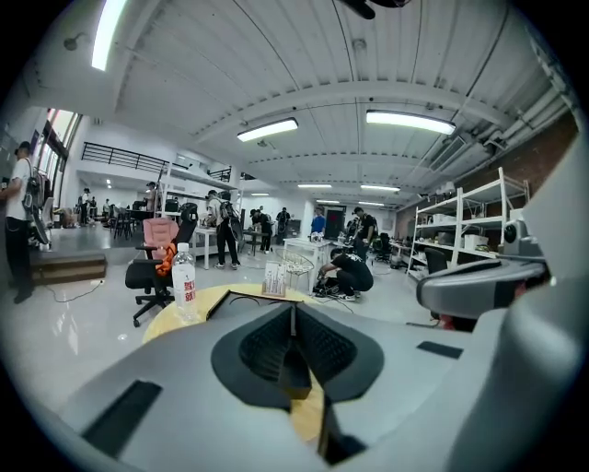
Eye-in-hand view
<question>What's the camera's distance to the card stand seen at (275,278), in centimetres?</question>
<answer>Maybe 58.9 centimetres.</answer>
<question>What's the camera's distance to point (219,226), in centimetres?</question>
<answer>Maybe 255.7 centimetres.</answer>
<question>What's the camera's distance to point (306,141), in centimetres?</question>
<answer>Maybe 278.2 centimetres.</answer>
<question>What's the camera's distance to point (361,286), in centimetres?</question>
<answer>Maybe 190.5 centimetres.</answer>
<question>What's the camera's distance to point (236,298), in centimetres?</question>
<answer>Maybe 39.2 centimetres.</answer>
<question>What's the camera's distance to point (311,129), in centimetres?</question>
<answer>Maybe 232.8 centimetres.</answer>
